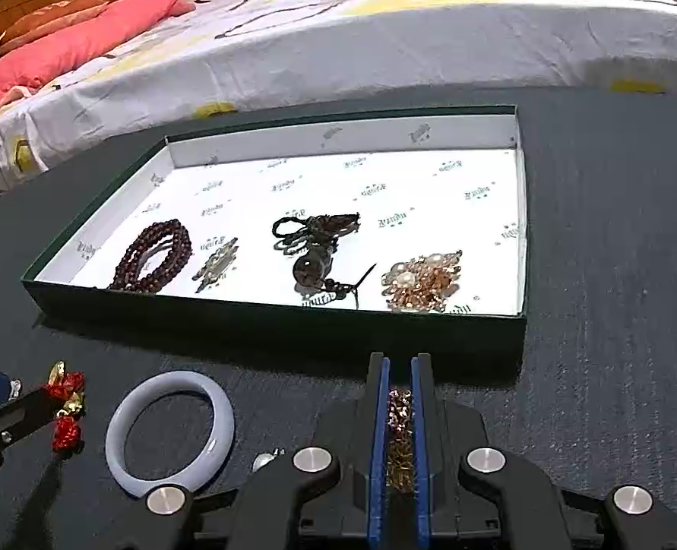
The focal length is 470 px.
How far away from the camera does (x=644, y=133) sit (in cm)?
33.3

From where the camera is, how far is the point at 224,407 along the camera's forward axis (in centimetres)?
20.1

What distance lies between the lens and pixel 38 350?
0.914 ft

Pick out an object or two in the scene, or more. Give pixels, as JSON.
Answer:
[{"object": "gold chain", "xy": [401, 432]}]

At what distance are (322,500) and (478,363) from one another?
0.135 meters

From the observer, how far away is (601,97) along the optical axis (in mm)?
415

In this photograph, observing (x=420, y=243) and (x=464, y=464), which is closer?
(x=464, y=464)

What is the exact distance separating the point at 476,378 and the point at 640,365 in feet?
0.247

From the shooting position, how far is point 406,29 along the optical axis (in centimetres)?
51.5

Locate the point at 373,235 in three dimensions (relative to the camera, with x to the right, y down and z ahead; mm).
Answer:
(21, -24, 284)

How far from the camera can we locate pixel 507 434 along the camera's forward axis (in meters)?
0.169

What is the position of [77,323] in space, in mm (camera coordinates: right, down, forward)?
(-183, 35, 290)

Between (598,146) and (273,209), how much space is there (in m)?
0.263

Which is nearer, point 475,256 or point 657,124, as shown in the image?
point 475,256

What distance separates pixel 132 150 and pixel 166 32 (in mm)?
764

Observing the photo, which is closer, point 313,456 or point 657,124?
point 313,456

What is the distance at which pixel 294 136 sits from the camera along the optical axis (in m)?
0.384

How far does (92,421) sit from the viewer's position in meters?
0.221
